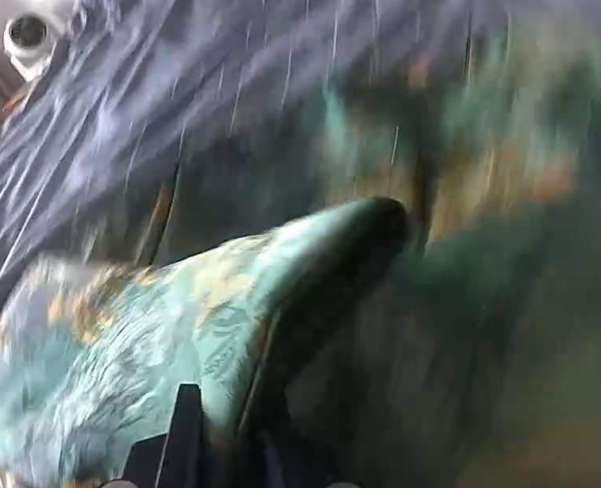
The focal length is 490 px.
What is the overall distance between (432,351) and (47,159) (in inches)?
26.95

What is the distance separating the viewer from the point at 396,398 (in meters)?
0.19

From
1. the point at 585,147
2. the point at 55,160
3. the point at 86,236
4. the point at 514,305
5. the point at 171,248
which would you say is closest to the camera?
the point at 514,305

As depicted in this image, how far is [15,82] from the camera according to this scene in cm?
199.0

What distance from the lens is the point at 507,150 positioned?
0.27 metres

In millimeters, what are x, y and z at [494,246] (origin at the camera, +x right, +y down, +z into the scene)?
(91, 0, 217)

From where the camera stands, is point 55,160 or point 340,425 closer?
point 340,425

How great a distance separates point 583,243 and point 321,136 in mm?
205

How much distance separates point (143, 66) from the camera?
753mm

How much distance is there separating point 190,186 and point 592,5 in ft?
1.30

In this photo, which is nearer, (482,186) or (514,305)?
(514,305)

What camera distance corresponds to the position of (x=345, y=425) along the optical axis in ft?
0.64

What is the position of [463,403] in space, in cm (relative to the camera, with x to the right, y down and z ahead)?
(6.5, 6.1, 17.7)

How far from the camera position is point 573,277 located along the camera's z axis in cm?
18.5

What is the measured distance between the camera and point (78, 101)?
2.637 ft

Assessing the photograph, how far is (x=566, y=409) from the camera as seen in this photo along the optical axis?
155 millimetres

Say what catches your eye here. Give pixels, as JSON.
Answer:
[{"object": "sleeve cuff", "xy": [206, 339]}]
